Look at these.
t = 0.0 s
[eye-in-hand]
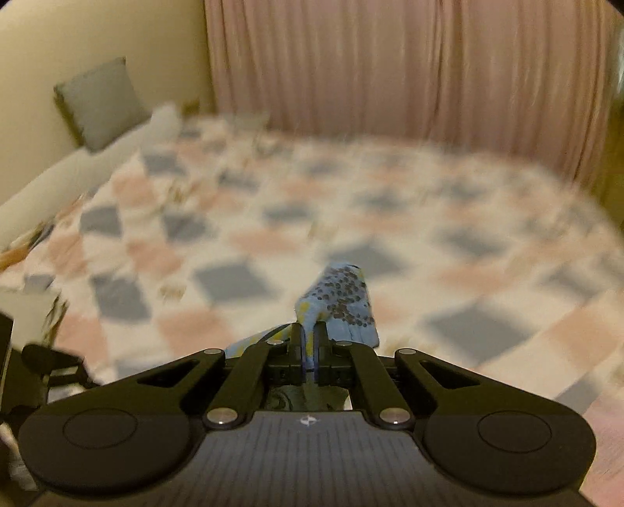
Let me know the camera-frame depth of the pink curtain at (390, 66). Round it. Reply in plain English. About 1.30 m from the camera.
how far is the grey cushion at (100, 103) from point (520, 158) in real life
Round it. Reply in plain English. It comes to 2.21 m.
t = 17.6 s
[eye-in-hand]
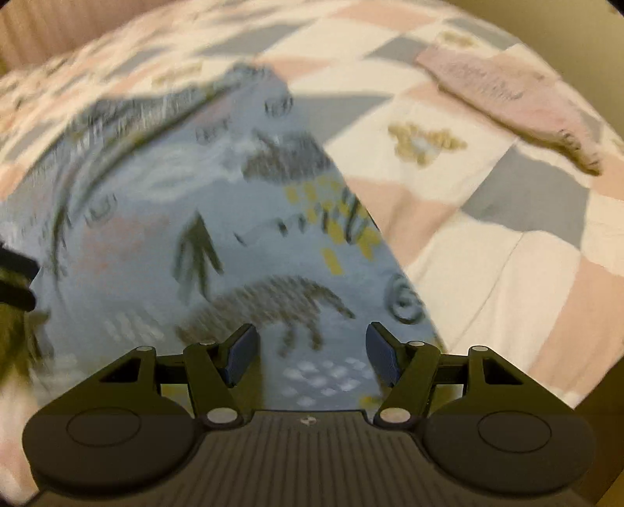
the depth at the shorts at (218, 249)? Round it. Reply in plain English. Approximately 0.19 m.
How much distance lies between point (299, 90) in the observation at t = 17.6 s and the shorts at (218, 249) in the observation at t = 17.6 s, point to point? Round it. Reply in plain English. They're about 0.23 m apart.
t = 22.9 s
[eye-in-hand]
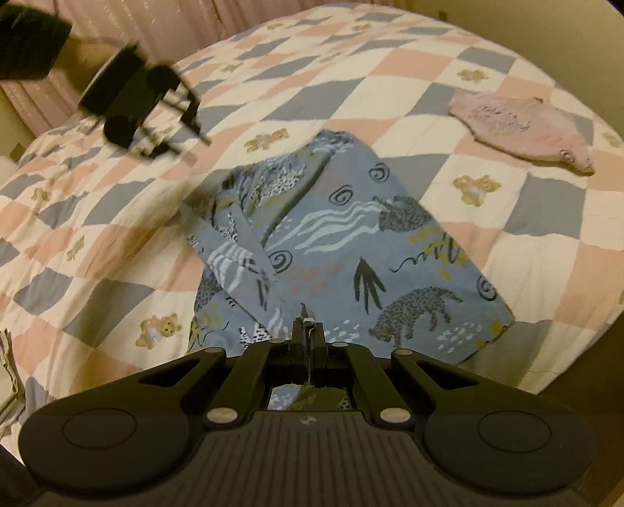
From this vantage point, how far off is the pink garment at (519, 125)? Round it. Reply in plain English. 0.38 m.
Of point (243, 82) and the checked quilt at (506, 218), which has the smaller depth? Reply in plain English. It's the checked quilt at (506, 218).
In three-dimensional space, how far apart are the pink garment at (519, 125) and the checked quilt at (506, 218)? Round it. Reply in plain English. Looks like 0.23 m.
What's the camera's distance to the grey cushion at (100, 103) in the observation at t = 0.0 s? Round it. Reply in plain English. The camera is 0.89 m from the grey cushion at (100, 103) in the observation at t = 0.0 s.
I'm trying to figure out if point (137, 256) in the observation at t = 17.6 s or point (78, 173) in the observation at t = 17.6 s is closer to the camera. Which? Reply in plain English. Point (137, 256) in the observation at t = 17.6 s, by the look of it.
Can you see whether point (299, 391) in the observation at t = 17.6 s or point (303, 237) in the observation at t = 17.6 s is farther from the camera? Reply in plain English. Looks like point (303, 237) in the observation at t = 17.6 s.
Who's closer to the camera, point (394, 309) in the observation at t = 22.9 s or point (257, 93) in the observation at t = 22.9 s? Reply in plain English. That's point (394, 309) in the observation at t = 22.9 s.
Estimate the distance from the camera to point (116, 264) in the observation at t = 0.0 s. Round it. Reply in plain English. 0.60 m, roughly.
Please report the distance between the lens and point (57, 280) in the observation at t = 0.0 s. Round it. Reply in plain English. The camera is 0.52 m from point (57, 280) in the observation at t = 0.0 s.
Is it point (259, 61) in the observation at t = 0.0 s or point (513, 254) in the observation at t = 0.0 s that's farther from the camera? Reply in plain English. Farther: point (259, 61) in the observation at t = 0.0 s
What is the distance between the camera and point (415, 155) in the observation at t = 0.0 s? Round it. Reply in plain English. I'd estimate 1.01 m.
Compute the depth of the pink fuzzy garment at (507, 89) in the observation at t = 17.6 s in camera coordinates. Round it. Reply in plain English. Approximately 0.32 m.
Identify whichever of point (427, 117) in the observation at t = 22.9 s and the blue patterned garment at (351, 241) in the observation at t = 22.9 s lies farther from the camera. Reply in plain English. I think point (427, 117) in the observation at t = 22.9 s.
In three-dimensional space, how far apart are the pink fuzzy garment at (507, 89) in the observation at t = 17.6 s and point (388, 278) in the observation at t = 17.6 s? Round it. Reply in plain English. ~0.41 m
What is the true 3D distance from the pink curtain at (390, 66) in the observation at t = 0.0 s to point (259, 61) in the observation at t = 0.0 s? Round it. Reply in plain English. Looks like 0.81 m.
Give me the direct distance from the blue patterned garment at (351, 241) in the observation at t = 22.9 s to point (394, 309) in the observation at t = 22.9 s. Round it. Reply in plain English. Straight line: 0.09 m.
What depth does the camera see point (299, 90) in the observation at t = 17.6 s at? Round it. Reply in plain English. Maybe 0.30 m.
